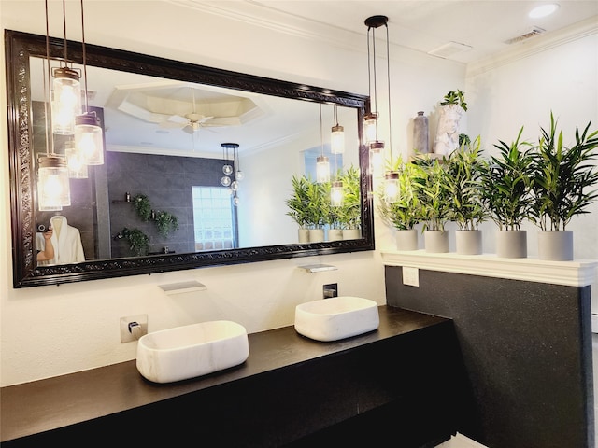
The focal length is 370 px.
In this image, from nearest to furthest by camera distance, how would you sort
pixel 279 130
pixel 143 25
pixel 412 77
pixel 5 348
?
pixel 5 348 < pixel 143 25 < pixel 279 130 < pixel 412 77

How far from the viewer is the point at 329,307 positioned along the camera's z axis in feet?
7.14

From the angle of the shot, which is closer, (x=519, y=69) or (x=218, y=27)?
(x=218, y=27)

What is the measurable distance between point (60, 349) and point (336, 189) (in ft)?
5.34

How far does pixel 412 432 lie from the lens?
6.99ft

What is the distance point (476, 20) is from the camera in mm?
2242

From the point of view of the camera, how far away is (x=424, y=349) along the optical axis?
2.01 m

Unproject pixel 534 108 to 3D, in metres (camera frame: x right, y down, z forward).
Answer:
(1.65, -0.81, 2.61)

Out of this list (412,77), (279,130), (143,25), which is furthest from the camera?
(412,77)

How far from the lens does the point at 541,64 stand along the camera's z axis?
8.41ft

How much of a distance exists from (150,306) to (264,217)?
73 cm

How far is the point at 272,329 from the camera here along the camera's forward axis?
2.08 meters

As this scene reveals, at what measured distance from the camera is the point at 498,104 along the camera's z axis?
2.82 meters

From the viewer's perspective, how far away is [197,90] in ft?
6.16

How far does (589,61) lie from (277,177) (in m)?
2.09

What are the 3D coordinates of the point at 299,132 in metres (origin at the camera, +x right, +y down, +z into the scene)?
(0.00, -0.54, 2.20)

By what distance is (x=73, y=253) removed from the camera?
1571 mm

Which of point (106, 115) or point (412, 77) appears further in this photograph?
point (412, 77)

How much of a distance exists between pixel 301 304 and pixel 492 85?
7.35 feet

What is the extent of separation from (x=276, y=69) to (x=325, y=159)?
1.91 ft

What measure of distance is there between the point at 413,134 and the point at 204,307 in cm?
183

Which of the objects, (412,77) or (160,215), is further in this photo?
(412,77)

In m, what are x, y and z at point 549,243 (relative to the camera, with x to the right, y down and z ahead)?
(1.13, 0.09, 1.69)
